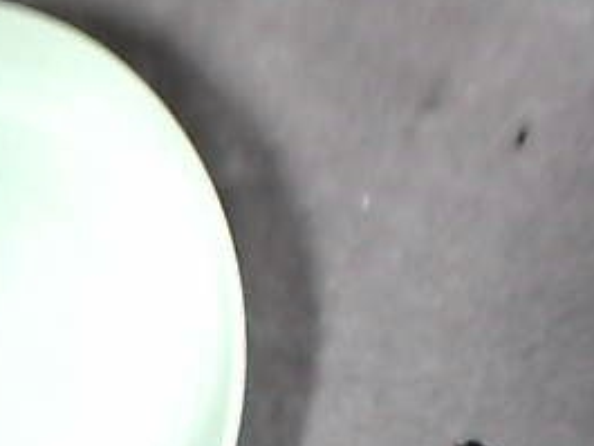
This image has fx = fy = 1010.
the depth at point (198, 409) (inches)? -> 10.1in
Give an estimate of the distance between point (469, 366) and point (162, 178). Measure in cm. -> 9.1cm
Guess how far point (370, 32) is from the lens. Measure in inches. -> 10.8in
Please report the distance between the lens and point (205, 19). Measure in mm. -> 285mm
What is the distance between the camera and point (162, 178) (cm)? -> 26.3cm
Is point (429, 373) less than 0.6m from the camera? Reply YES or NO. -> YES
